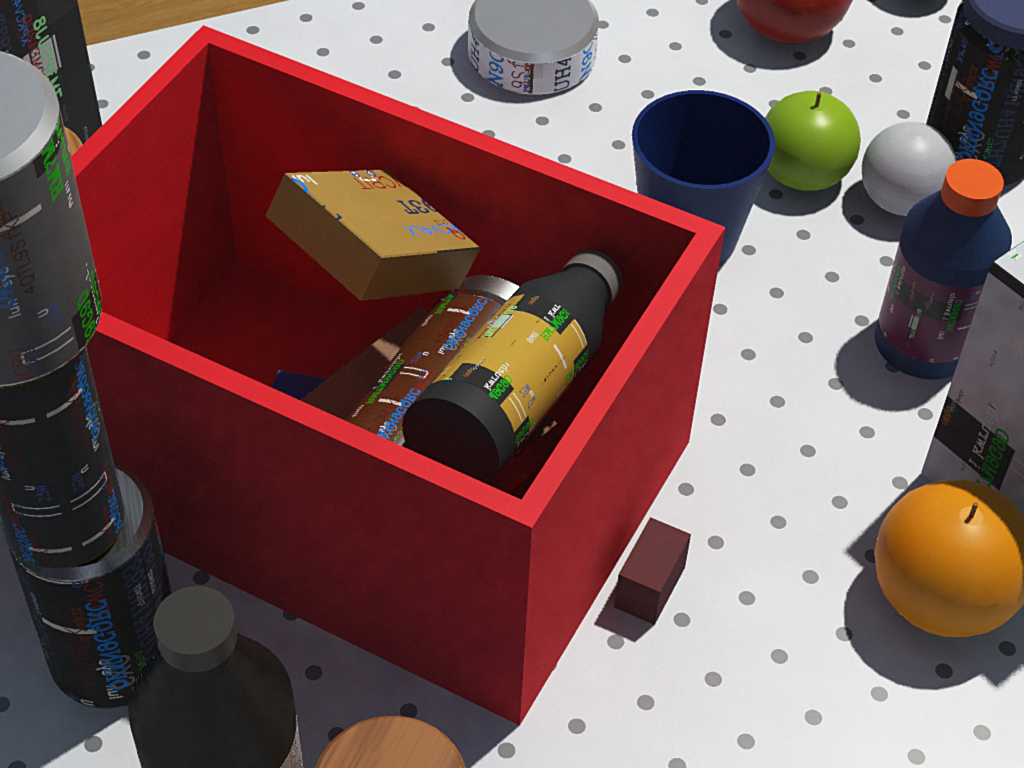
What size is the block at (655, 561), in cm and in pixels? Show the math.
Actual size ~ 4.9 cm
Edge pixels: (630, 614), (673, 527)
Apparent size = sqrt((673 - 630)**2 + (614 - 527)**2) = 97 px
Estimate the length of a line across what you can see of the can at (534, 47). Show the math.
Actual size ~ 8.3 cm
Edge pixels: (468, 47), (596, 47)
Apparent size = 596 - 468 = 128 px
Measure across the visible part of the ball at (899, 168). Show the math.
Actual size ~ 5.5 cm
Edge pixels: (868, 193), (943, 135)
Apparent size = sqrt((943 - 868)**2 + (193 - 135)**2) = 95 px
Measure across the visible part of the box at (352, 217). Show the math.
Actual size ~ 9.0 cm
Edge pixels: (299, 173), (440, 290)
Apparent size = sqrt((440 - 299)**2 + (290 - 173)**2) = 183 px
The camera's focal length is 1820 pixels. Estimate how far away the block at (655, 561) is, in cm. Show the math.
Depth = focal length * actual size / apparent size = 1820 * 4.9 / 97 = 91.9 cm
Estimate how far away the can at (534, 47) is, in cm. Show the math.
Depth = focal length * actual size / apparent size = 1820 * 8.3 / 128 = 118.0 cm
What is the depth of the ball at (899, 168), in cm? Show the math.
Depth = focal length * actual size / apparent size = 1820 * 5.5 / 95 = 105.4 cm
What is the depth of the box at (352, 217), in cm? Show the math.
Depth = focal length * actual size / apparent size = 1820 * 9.0 / 183 = 89.5 cm
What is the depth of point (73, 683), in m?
0.87
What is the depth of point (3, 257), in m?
0.64
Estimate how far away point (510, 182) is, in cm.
91.0
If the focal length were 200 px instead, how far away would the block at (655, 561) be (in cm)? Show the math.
Depth = focal length * actual size / apparent size = 200 * 4.9 / 97 = 10.1 cm
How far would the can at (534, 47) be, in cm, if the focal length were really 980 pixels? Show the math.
Depth = focal length * actual size / apparent size = 980 * 8.3 / 128 = 63.5 cm
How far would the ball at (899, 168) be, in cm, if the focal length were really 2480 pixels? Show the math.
Depth = focal length * actual size / apparent size = 2480 * 5.5 / 95 = 143.6 cm
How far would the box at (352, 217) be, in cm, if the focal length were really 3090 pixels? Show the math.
Depth = focal length * actual size / apparent size = 3090 * 9.0 / 183 = 152.0 cm
